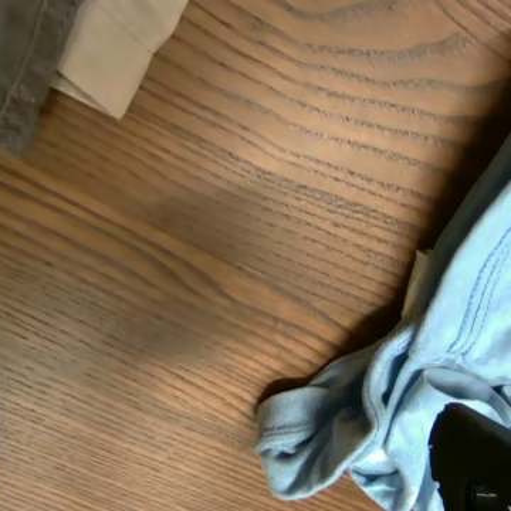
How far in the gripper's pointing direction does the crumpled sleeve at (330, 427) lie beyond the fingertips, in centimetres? 7.9cm
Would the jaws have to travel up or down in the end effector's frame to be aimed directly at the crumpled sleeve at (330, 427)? down
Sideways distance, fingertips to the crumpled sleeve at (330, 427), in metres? right 0.050m
